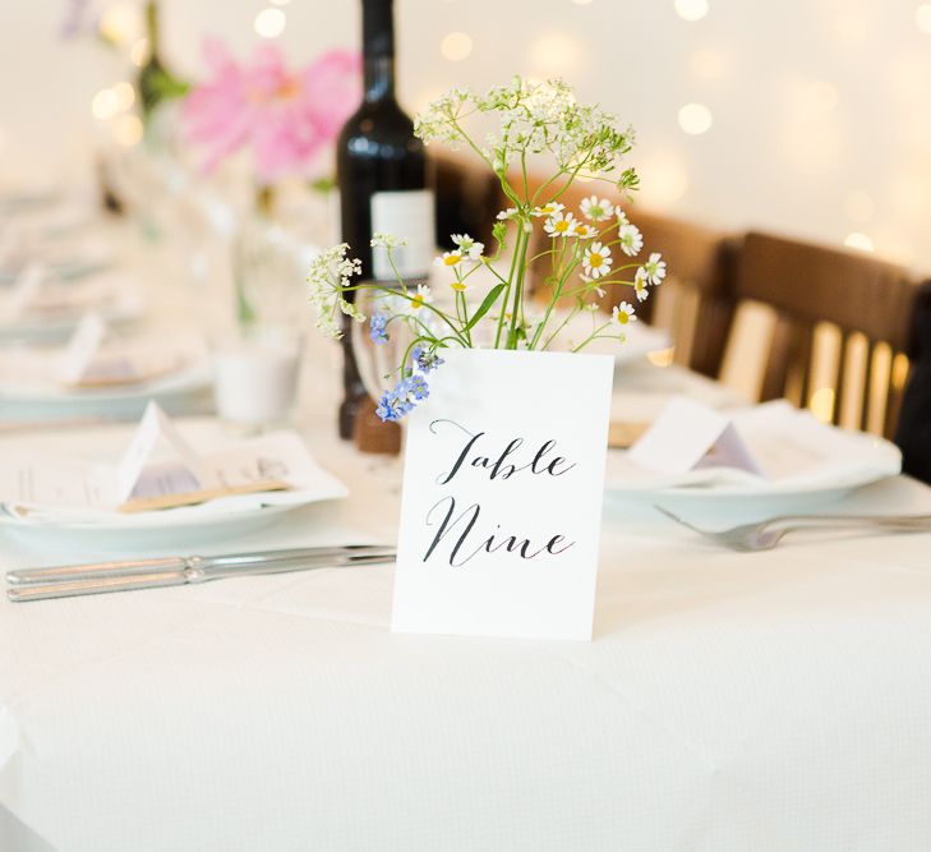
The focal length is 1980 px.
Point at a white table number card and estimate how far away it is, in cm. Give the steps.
Position in the image: (505, 496)
Endpoints: (479, 634), (530, 353)
Apparent span = √((530 - 479)² + (634 - 353)²) = 286 px
Real span ≈ 15.5 cm
Distance = focal length · real span / apparent span = 1980 · 15.5 / 286 = 107.3 cm
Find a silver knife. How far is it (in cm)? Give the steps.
Position in the image: (187, 560)
Endpoints: (7, 579), (390, 548)
Apparent span = √((390 - 7)² + (579 - 548)²) = 384 px
Real span ≈ 22.7 cm
Distance = focal length · real span / apparent span = 1980 · 22.7 / 384 = 117.0 cm
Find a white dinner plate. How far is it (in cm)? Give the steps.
Position in the image: (774, 494)
Endpoints: (608, 489), (899, 451)
Apparent span = √((899 - 608)² + (489 - 451)²) = 293 px
Real span ≈ 18.9 cm
Distance = focal length · real span / apparent span = 1980 · 18.9 / 293 = 127.7 cm
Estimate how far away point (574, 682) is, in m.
1.042
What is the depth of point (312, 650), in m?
1.060
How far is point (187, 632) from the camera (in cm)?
108.1
